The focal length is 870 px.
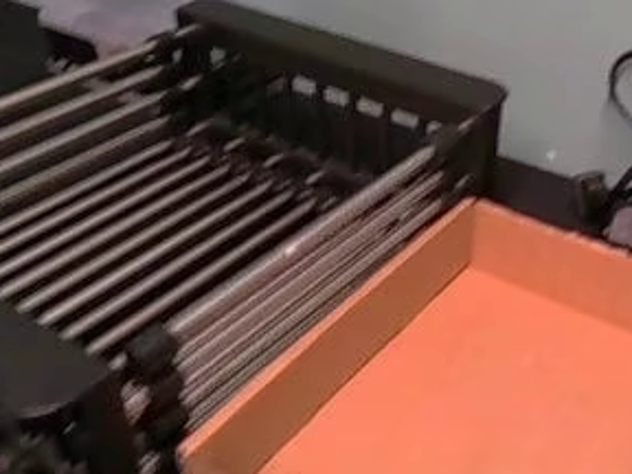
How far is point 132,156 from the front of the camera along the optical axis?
52.6 centimetres

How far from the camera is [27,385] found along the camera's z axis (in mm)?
260

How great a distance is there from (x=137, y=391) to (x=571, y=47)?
0.320 meters

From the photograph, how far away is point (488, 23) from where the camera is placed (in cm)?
51.0

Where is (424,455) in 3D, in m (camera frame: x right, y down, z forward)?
(0.044, 0.087, 0.342)

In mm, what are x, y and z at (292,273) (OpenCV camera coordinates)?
(-8, 14, 341)

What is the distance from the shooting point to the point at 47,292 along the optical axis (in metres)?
0.422

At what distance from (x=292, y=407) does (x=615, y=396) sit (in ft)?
0.459

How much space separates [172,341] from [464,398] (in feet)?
0.455

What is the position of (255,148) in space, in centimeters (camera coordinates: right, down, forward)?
(-3.5, -5.3, 53.0)

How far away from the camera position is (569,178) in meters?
0.517

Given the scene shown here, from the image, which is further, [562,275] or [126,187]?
[126,187]

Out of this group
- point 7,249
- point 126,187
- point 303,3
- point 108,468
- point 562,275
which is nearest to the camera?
point 108,468

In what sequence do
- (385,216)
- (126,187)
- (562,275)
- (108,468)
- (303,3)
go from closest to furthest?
(108,468), (385,216), (562,275), (126,187), (303,3)

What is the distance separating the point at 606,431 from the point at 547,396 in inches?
1.20

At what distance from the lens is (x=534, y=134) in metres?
0.526

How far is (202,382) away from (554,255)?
18.6 cm

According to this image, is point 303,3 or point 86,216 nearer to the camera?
point 86,216

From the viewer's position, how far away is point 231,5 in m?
0.527

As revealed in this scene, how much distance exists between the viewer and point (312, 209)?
0.476 m

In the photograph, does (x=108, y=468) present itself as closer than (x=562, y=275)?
Yes

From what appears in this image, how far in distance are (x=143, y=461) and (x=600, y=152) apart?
0.325 meters

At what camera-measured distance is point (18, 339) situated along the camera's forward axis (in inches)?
10.92
